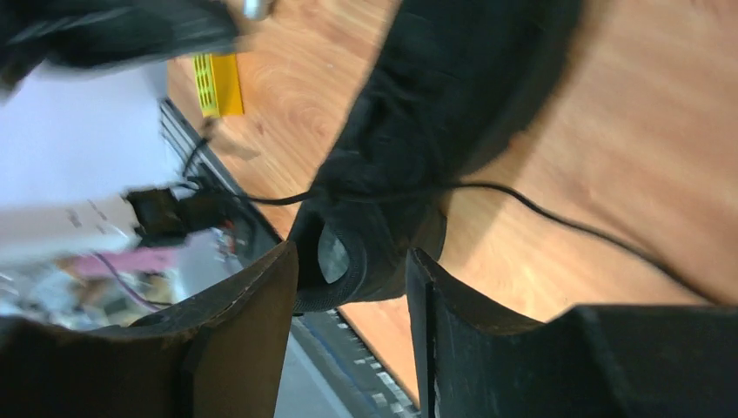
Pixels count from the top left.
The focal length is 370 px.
**Question:** What lateral offset do the fingertips have to make up to be aligned with the shoe at (465, 76)? I need it in m.
**Answer:** 0.052 right

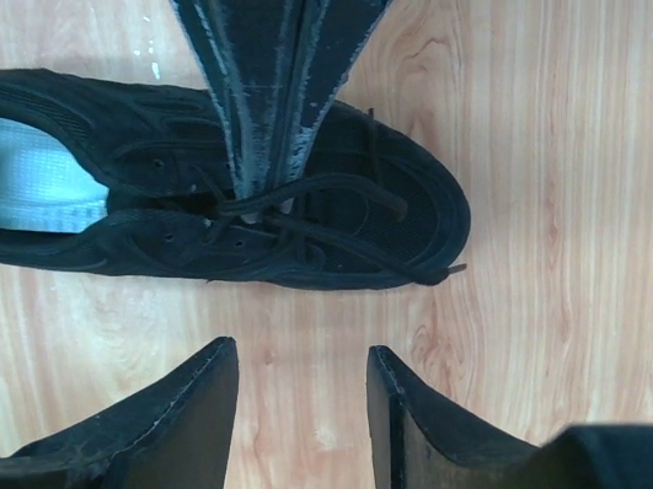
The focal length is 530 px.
**Question:** What lateral offset do the fingertips have to make up to be aligned with the shoe at (41, 168)? I need it in m.
**Answer:** 0.126 left

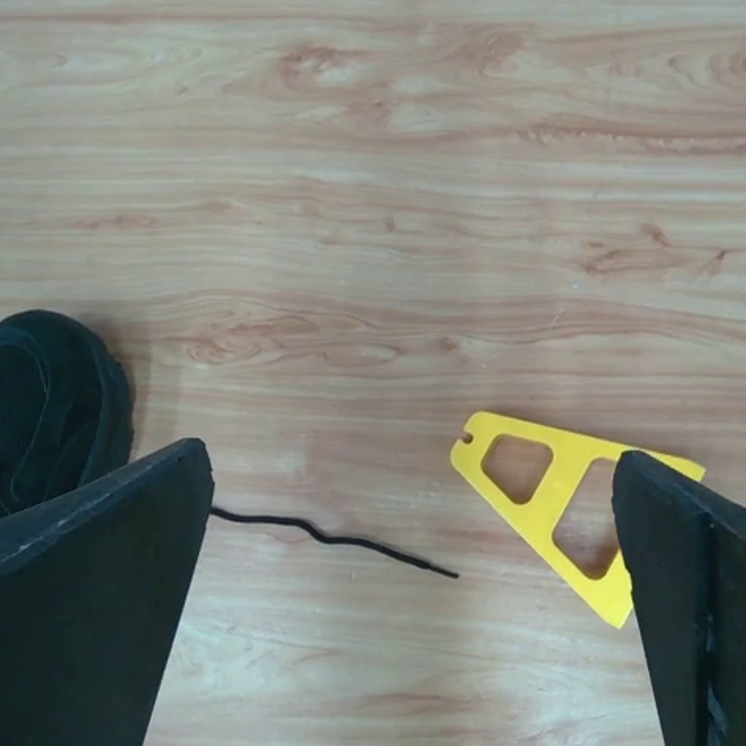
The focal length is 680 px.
**Question:** What lateral offset do the fingertips have to make up to be aligned with the yellow block at (533, 517)? I need it in m.
**Answer:** 0.058 right

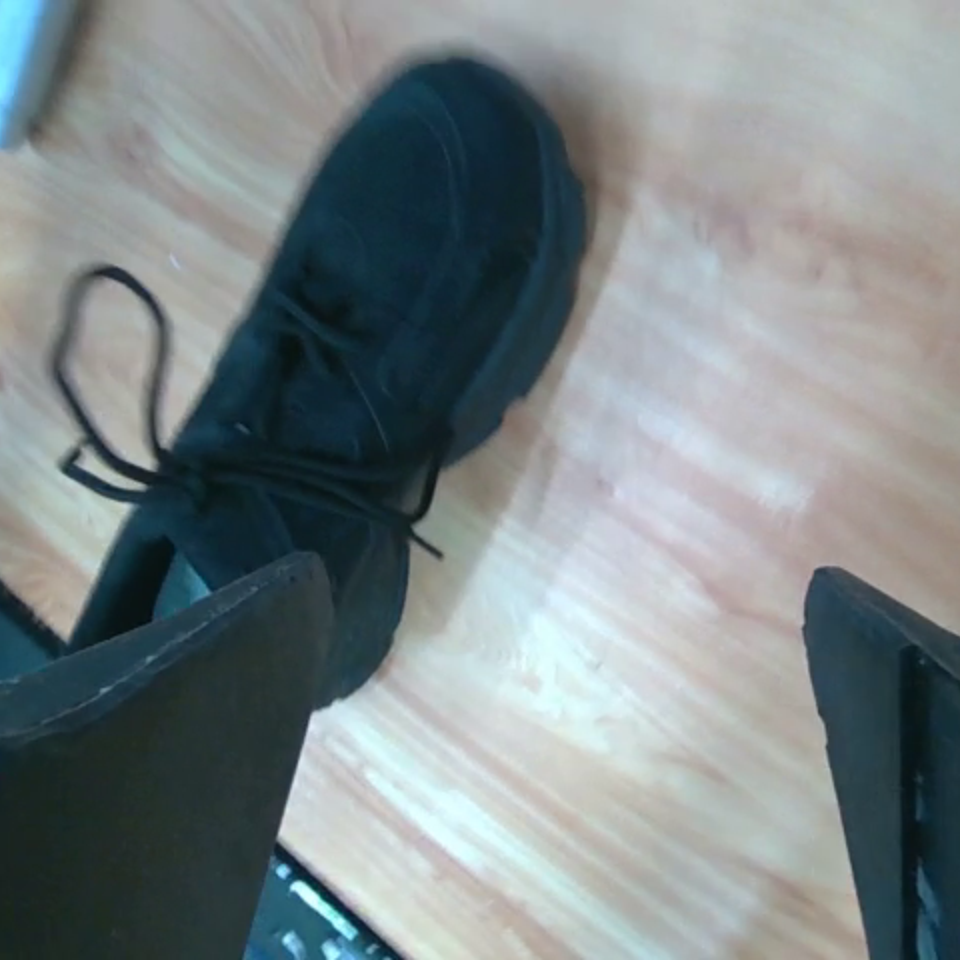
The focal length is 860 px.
**Question:** What lateral offset do the fingertips have to make up to be aligned with the shoe at (397, 335)? I need it in m.
**Answer:** 0.056 left

